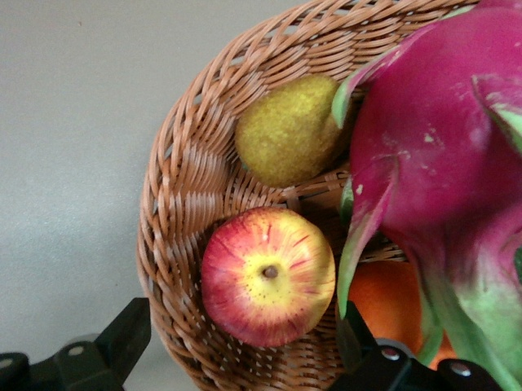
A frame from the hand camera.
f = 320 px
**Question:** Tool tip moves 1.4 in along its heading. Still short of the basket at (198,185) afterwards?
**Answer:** No.

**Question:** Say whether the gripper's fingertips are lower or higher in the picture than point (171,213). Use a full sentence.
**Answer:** The gripper's fingertips are lower in the picture.

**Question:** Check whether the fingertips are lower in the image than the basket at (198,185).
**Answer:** Yes.

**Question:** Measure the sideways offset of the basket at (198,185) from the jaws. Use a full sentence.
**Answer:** The off-center distance of the basket at (198,185) from the gripper centerline is 26 mm left.

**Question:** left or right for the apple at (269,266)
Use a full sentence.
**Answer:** From the hand's current position, the apple at (269,266) is to the right.

